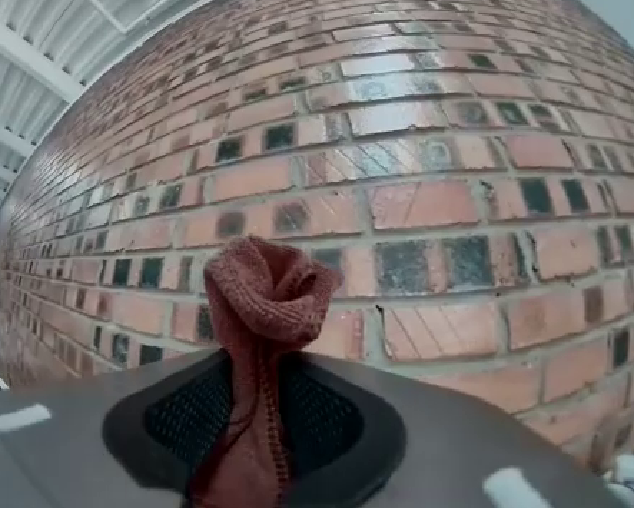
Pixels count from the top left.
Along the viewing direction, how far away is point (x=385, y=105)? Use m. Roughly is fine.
0.26 meters
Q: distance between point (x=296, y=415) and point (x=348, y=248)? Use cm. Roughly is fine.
16 centimeters
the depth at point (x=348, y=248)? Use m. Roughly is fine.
0.22 meters
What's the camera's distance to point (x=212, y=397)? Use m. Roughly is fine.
0.07 meters
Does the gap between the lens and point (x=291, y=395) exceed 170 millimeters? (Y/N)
N
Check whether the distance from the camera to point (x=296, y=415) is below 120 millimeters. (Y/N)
Y
